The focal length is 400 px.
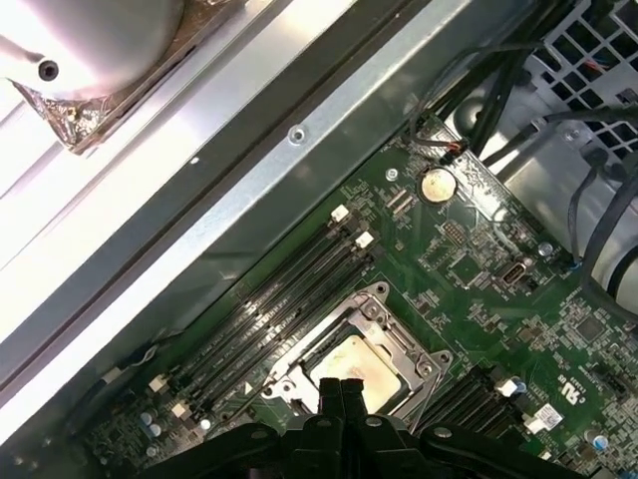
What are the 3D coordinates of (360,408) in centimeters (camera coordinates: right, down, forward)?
(1.4, 5.2, 12.4)

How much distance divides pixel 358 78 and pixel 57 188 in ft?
0.890

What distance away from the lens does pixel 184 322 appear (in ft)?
0.793

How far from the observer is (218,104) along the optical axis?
275 mm

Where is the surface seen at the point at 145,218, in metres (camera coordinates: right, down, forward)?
(-0.042, -0.006, 0.096)

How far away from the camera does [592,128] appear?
235 mm

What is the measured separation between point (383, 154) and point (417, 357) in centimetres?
12.4

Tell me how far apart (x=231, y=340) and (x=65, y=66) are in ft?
0.649

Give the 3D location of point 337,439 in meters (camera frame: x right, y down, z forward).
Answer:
(0.005, 0.050, 0.100)

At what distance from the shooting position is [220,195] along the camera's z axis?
9.5 cm

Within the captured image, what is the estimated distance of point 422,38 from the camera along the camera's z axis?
93 mm

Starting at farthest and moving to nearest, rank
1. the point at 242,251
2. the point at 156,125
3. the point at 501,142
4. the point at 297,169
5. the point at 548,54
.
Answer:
the point at 156,125 > the point at 501,142 > the point at 548,54 > the point at 242,251 > the point at 297,169

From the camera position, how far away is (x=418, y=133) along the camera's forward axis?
23.8 cm

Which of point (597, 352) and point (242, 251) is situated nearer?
point (242, 251)

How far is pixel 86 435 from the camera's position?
0.252 metres

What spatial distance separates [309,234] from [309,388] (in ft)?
0.303

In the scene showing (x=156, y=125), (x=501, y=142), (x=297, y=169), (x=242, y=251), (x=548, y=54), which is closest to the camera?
(x=297, y=169)

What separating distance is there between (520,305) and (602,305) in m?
0.044

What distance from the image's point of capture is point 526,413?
9.16 inches

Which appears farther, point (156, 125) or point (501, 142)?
point (156, 125)

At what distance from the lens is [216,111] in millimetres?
275

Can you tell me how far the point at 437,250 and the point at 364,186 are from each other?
2.31 inches
